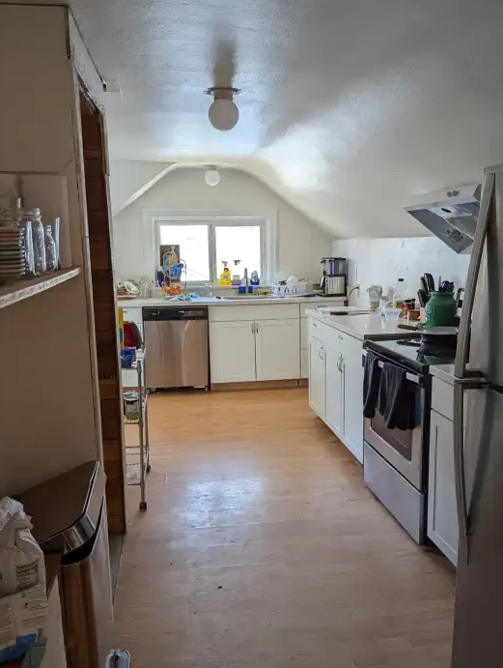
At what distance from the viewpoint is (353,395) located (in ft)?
11.7

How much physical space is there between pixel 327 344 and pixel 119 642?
2.50m

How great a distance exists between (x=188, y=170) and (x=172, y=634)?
4576mm

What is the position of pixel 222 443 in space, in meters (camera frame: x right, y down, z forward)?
(-0.21, 0.78, 4.11)

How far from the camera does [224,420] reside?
462 cm

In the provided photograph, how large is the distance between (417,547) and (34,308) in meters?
2.02

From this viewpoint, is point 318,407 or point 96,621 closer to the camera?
point 96,621

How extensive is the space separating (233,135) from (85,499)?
289 centimetres

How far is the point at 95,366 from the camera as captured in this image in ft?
6.48

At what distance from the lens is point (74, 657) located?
1.54 metres

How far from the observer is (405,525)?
9.24 feet

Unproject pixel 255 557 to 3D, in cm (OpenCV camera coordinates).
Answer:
(2, 103, 264)

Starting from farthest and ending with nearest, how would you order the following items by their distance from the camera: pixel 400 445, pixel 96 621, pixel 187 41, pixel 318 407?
pixel 318 407, pixel 400 445, pixel 187 41, pixel 96 621

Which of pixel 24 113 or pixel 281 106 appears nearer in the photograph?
pixel 24 113

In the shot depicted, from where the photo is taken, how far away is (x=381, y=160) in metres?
3.24

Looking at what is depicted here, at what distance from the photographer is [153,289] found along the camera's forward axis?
5705 millimetres

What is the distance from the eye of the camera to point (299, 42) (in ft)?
6.72

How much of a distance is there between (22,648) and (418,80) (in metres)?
2.25

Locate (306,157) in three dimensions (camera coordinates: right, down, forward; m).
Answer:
(0.38, -1.21, 3.99)

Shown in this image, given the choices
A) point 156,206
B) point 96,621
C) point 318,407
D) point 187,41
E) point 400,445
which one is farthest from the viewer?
point 156,206

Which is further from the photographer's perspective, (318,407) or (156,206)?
(156,206)

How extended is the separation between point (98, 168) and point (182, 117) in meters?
0.93

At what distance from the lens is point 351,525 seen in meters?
2.92
